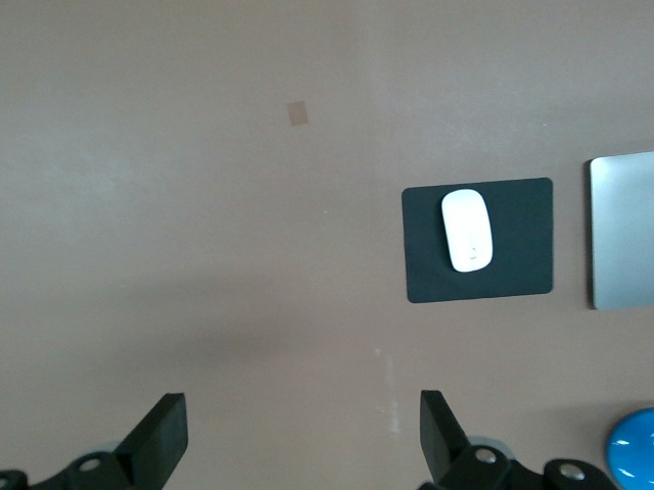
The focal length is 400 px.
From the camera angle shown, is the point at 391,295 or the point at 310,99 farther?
the point at 391,295

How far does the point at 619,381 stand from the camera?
57.5 cm

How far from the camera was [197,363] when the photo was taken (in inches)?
22.74

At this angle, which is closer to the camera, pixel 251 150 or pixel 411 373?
pixel 251 150

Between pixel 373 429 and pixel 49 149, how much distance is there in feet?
1.99

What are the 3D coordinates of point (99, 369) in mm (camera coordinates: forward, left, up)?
(581, 341, -177)

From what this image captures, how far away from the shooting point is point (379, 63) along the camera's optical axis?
0.51 metres

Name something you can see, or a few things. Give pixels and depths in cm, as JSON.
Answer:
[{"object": "white mouse", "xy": [467, 231], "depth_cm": 52.9}, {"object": "lamp", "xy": [634, 449], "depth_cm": 57.8}]

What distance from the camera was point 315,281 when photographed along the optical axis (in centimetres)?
55.8

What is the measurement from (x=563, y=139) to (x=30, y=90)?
0.72 m

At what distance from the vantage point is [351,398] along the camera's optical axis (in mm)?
583

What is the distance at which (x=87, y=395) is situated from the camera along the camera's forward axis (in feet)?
1.93

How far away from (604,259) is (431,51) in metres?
0.37

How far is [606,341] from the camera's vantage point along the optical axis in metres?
0.57

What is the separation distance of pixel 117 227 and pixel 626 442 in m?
0.80

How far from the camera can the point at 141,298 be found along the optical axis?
56.4 centimetres

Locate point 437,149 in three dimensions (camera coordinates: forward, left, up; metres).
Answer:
(0.530, -0.144, 0.134)

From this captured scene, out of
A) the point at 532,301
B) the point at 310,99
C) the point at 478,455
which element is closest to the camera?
the point at 478,455
